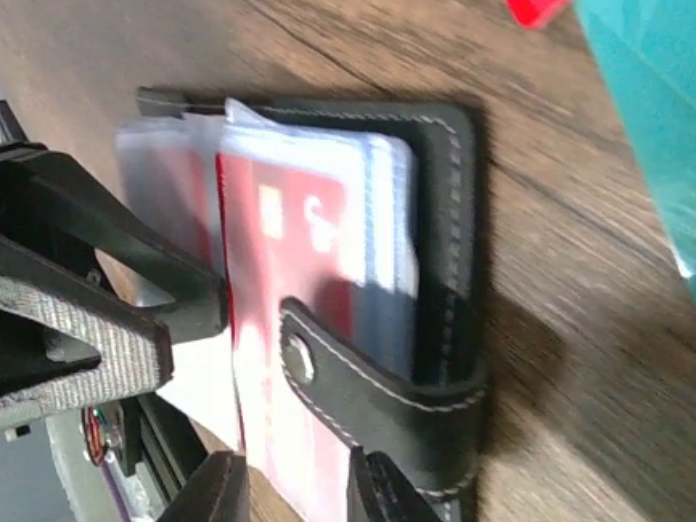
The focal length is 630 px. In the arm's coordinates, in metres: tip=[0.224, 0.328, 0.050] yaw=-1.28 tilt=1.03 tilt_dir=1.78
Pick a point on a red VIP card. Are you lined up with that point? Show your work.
Red VIP card: at (293, 244)
Spot straight below the gripper: (387, 451)
Offset right in the image ≈ -0.040 m
Offset up in the image ≈ 0.023 m
Image right, in the arm's axes = (cos(yaw), sin(yaw)) = (cos(-1.28), sin(-1.28)) = (0.287, -0.958)
Image up, in the arm's axes = (-sin(yaw), cos(yaw)) = (0.958, 0.287)
Move = offset right × image right + offset up × image up = -0.040 × (0.287, -0.958) + 0.023 × (0.958, 0.287) = (0.011, 0.045) m
Target = tip + move = (0.224, 0.328) + (0.011, 0.045) = (0.235, 0.373) m
Length of the move = √(0.011² + 0.045²) = 0.046 m
Lined up (within 0.02 m)? 0.046 ≥ 0.02, so no
